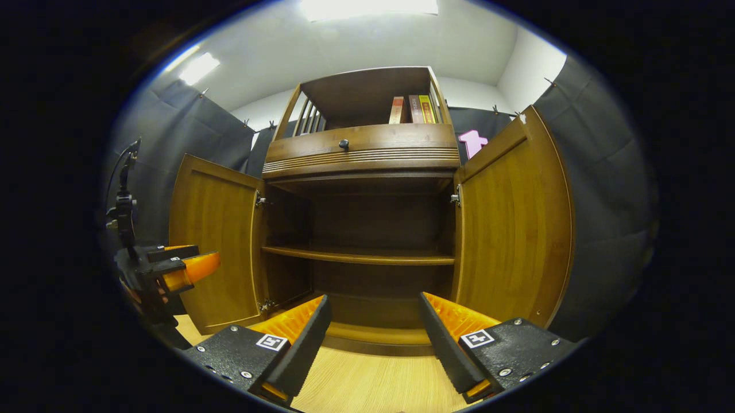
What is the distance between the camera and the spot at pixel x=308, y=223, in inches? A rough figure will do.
The spot at pixel x=308, y=223 sits about 31 inches away.
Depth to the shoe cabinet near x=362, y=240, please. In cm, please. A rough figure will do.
Somewhere near 79 centimeters.
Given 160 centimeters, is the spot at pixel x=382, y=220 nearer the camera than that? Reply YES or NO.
YES.
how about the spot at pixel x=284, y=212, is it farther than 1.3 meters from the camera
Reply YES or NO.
NO.
